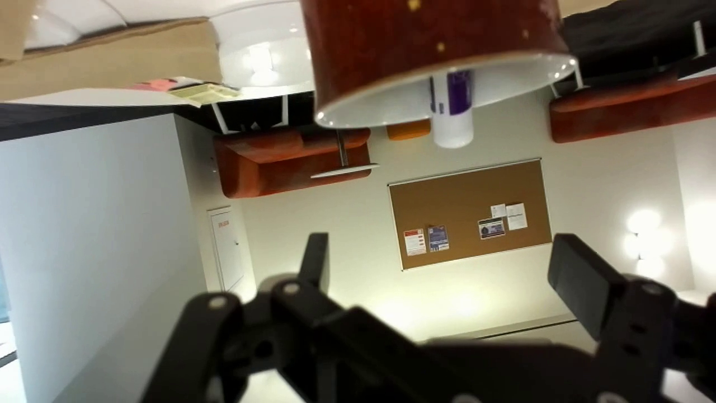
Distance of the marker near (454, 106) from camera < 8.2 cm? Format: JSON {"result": false}
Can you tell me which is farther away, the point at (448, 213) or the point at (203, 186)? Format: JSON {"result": "point at (448, 213)"}
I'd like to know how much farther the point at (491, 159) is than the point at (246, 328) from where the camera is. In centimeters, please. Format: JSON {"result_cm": 461}
